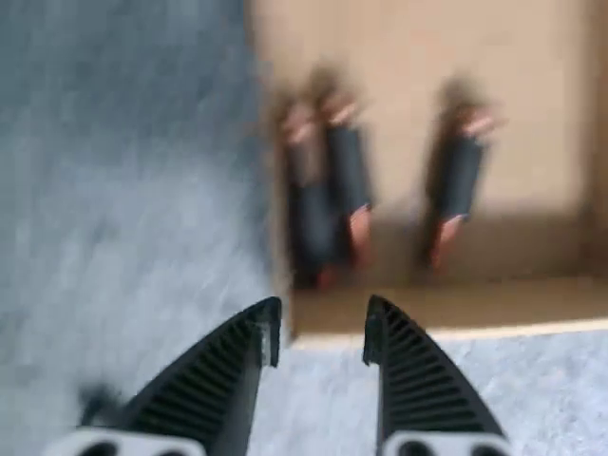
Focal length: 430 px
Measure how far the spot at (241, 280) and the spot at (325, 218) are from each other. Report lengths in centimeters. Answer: 4.5 centimeters.
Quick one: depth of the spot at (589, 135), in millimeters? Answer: 198 millimeters.
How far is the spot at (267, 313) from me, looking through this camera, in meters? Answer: 0.113 meters.
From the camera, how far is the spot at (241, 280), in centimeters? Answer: 18.0 centimeters.
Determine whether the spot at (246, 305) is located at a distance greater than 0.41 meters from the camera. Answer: Nope.
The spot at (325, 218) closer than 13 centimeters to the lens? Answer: Nope.
